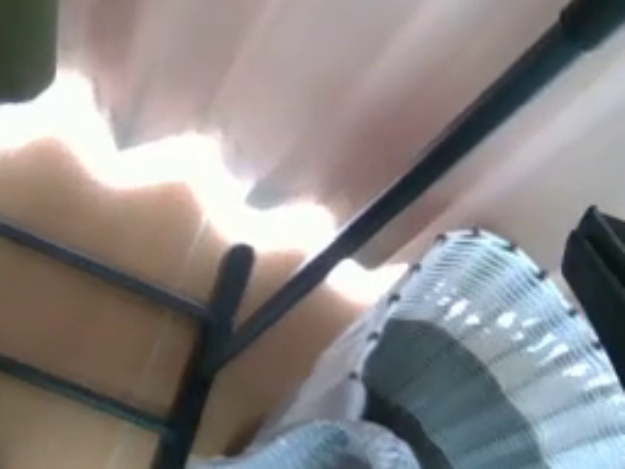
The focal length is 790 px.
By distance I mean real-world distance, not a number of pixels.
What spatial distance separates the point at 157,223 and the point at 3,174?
0.21 meters

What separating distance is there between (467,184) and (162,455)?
480 mm

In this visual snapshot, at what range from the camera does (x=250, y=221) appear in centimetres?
106.9

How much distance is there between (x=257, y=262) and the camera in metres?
1.05

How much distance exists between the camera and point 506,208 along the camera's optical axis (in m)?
0.94

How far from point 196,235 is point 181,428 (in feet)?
0.85

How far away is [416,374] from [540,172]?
0.25m

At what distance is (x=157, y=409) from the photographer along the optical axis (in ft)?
3.21

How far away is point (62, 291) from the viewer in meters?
0.97

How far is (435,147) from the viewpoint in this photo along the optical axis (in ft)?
1.78

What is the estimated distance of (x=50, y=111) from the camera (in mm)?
1027

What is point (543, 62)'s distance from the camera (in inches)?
17.25

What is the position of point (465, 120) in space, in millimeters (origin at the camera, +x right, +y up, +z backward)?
(93, 71, -514)

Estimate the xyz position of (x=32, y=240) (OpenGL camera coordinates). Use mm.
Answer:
(-353, -7, -967)

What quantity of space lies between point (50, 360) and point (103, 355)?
0.219ft

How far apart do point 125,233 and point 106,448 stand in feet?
0.90

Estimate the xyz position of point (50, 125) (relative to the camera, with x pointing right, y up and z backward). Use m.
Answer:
(-0.346, 0.143, -1.014)

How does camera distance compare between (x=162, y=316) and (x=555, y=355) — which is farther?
(x=162, y=316)

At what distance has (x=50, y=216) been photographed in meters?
0.99
